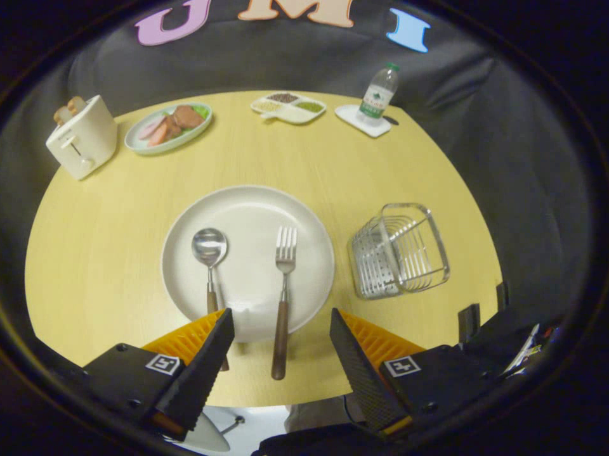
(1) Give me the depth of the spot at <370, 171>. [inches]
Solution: 15
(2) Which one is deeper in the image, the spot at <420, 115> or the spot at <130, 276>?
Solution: spot at <420, 115>
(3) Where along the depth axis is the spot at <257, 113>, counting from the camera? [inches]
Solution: 16
